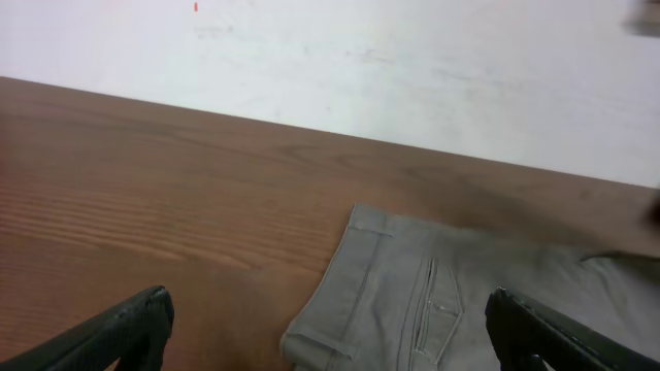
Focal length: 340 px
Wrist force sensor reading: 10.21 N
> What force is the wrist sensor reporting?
The wrist sensor is reporting 10.21 N.
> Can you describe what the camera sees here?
A grey-green piece of fabric with visible seams lies on a brown wood-grain surface, with a plain white area behind it. Dark gripper fingers show at the lower left and lower right. Some blurry dark shapes appear along the right edge.
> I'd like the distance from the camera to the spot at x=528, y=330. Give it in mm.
Approx. 77 millimeters.
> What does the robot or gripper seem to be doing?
It seems to be handling a piece of clothing or cloth, perhaps to fold it or spread it out.
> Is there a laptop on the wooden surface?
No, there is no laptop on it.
